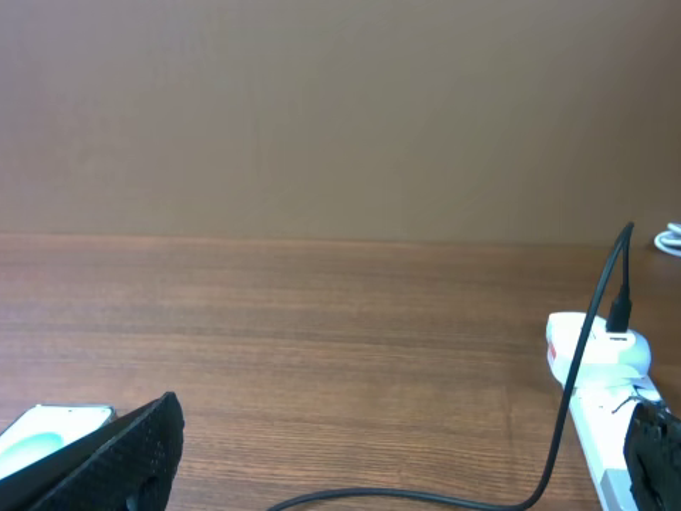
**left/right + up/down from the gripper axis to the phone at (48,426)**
Left: 256 mm, down: 176 mm.

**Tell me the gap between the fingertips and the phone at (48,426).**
355 mm.

